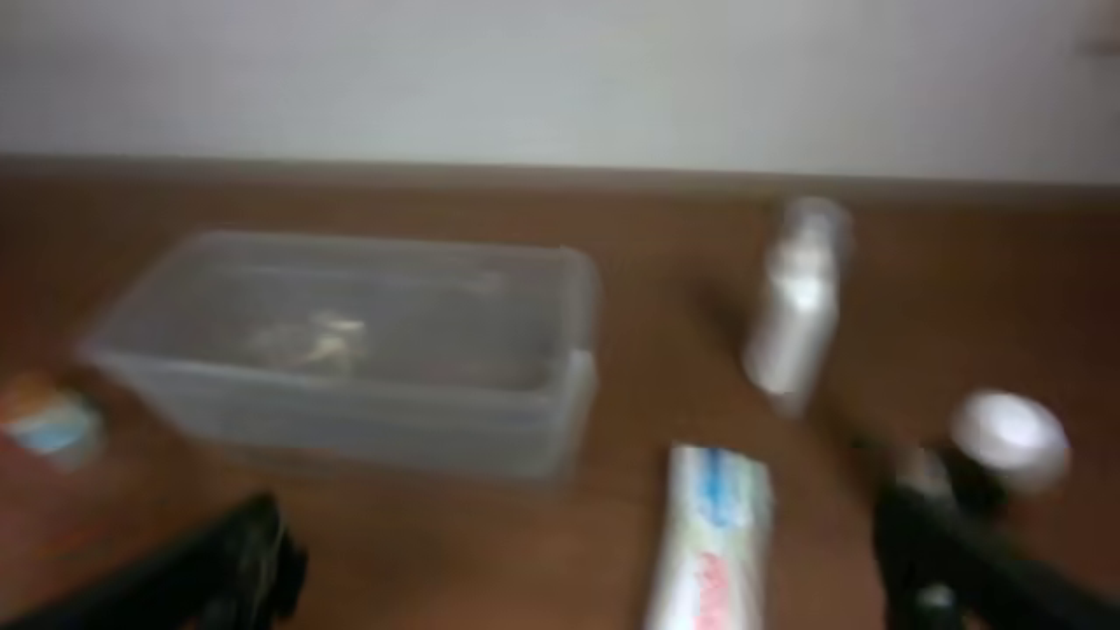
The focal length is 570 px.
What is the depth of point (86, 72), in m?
0.695
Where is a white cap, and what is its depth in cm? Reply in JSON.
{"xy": [1008, 434], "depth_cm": 25.4}
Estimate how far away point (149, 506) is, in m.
0.383
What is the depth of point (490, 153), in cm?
67.4
